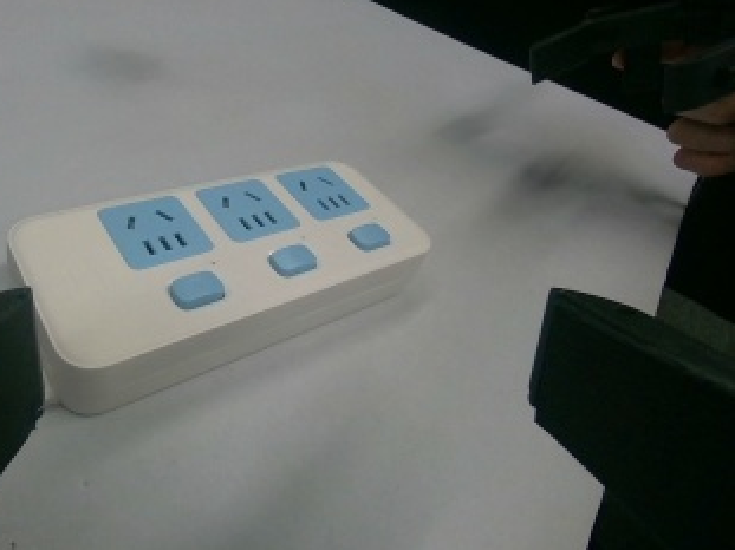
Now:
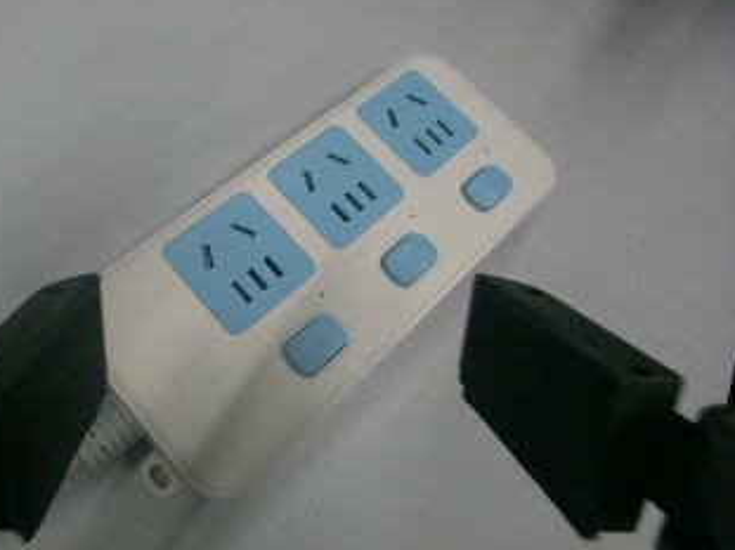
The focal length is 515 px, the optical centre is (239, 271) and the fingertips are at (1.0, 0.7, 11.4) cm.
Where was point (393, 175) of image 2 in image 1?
[293, 214]
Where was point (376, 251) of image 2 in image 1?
[267, 250]
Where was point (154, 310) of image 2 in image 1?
[76, 241]
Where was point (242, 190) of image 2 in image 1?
[172, 195]
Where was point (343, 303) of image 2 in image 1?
[229, 272]
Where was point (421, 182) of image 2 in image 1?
[315, 222]
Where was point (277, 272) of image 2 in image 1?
[182, 243]
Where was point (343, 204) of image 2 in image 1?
[249, 219]
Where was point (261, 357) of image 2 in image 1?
[149, 286]
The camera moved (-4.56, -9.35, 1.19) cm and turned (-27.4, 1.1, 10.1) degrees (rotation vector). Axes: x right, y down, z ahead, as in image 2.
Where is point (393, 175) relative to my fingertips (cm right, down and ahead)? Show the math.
Same point in image 1: (293, 214)
Lens distortion: small
Without the rotation = (293, 214) rotated by (27.4, -1.1, -10.1) degrees = (255, -81)
Parallax in y = -81 - 175 = -256 px
Pixels from centre = -81 - 271 = -352 px
Depth = (focal length * move down - pixels from centre * move ahead) / parallax = (515 * (-9.35) - (-352) * 1.19) / (-256) = (-4815.25 - (-418.88)) / (-256) = -4396.37 / (-256) = 17.2 cm
Right of the camera = (x - centre x) * depth / focal length = (393 - 239) * 17.2 / 515 = 5.1 cm
Down from the camera = (y - centre y) * depth / focal length = (175 - 271) * 17.2 / 515 = -3.2 cm
From the fingertips = (right, down, depth) - fingertips = (5.1, -3.2, 17.2) - (1.0, 0.7, 11.4) = (4.1, -3.9, 5.8) cm
Would closing now pinch that exact spot? no
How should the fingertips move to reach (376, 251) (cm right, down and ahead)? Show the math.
Same point in image 1: (267, 250)
Lens distortion: small
Without the rotation = (267, 250) rotated by (27.4, -1.1, -10.1) degrees = (231, -26)
Parallax in y = -26 - 251 = -277 px
Pixels from centre = -26 - 271 = -297 px
Depth = (focal length * move down - pixels from centre * move ahead) / parallax = (515 * (-9.35) - (-297) * 1.19) / (-277) = (-4815.25 - (-353.43)) / (-277) = -4461.82 / (-277) = 16.1 cm
Right of the camera = (x - centre x) * depth / focal length = (376 - 239) * 16.1 / 515 = 4.3 cm
Down from the camera = (y - centre y) * depth / focal length = (251 - 271) * 16.1 / 515 = -0.6 cm
From the fingertips = (right, down, depth) - fingertips = (4.3, -0.6, 16.1) - (1.0, 0.7, 11.4) = (3.3, -1.3, 4.7) cm
Would closing now pinch that exact spot? no
